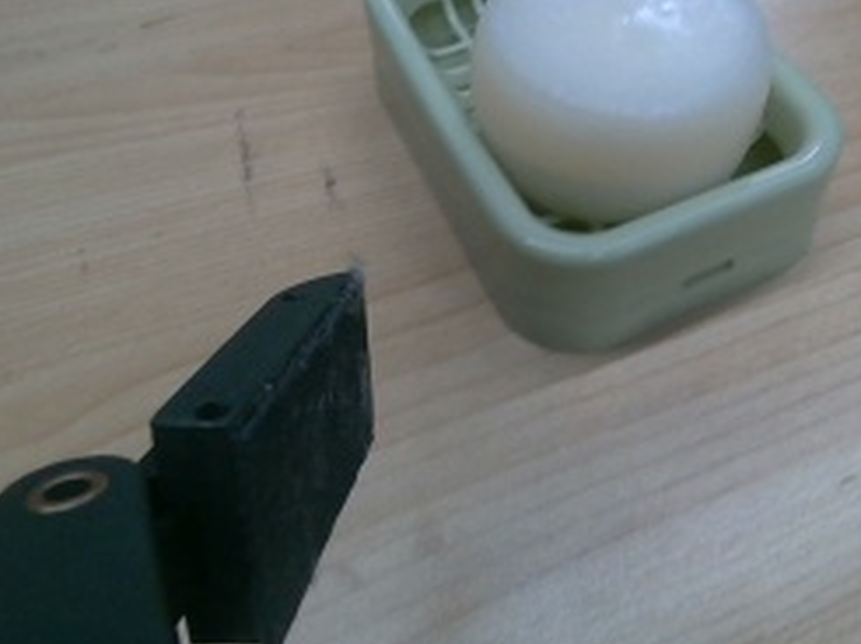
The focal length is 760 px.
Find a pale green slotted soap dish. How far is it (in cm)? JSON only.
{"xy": [589, 285], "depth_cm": 15.7}
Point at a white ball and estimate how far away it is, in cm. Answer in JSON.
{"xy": [621, 40], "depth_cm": 15.5}
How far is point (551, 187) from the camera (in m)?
0.161
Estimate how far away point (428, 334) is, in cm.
17.7
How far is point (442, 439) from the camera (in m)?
0.162
